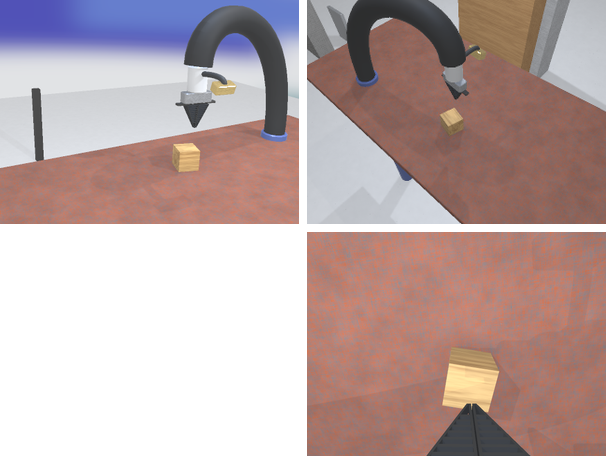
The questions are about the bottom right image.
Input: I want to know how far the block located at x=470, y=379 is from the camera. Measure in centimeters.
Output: 20.7
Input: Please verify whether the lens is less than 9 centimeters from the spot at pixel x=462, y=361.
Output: No.
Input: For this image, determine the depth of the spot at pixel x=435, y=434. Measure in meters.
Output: 0.309
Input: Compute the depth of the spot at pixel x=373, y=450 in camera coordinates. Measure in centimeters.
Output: 32.3
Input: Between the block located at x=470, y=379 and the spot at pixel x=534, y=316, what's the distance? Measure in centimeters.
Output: 12.6
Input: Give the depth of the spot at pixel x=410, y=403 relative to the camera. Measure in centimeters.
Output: 28.9
